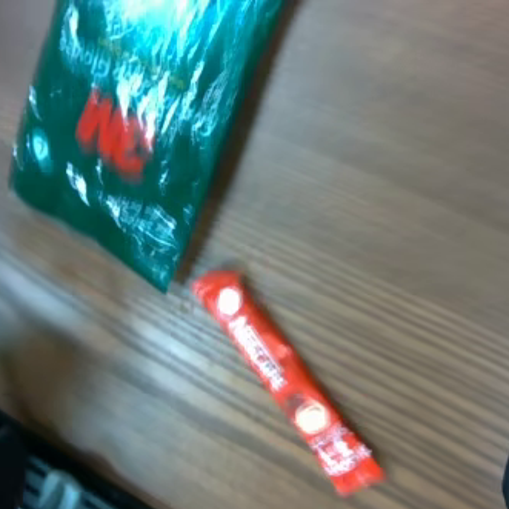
Q: What would it take, sideways and vertically, for the arm to point at the green packet located at (148, 60)? Answer in a sentence.
A: Move the gripper 0.067 metres left and 0.065 metres up.
Q: Determine the axial distance between the fingertips and the green packet located at (148, 60). Tell me briefly.
A: Still 0.232 metres.
